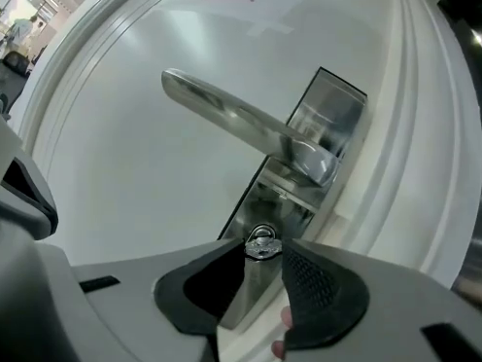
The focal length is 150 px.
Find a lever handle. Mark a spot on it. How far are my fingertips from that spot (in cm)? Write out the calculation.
Where the fingertips would meet: at (252, 236), depth: about 10.7 cm
Lever handle: at (227, 112), depth: about 8.1 cm
Ahead = object depth - fingertip depth = 8.1 - 10.7 = -2.6 cm
Right of the fingertips: about -1.2 cm
Down from the fingertips: about -8.5 cm
Distance = sqrt(ahead^2 + right^2 + down^2) = sqrt((-2.6)^2 + (-1.2)^2 + (-8.5)^2) = 9.0 cm
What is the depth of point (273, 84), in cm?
15.5
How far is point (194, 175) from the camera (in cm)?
14.5
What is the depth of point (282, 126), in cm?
7.7
